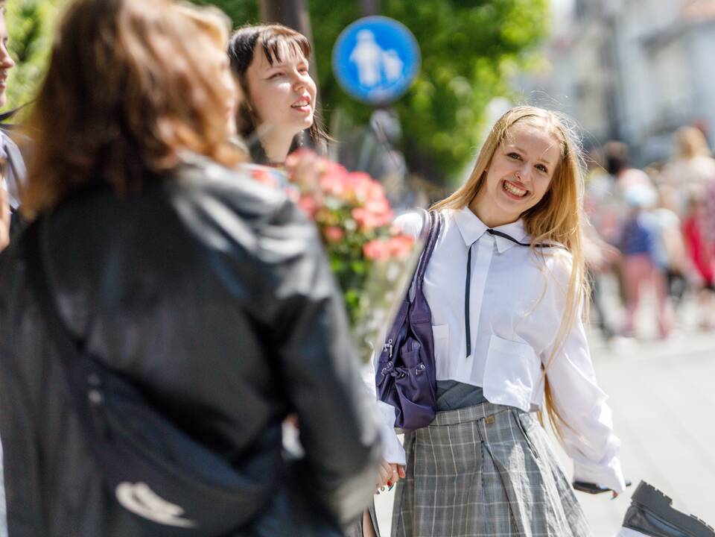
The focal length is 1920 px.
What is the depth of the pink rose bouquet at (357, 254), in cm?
348.5
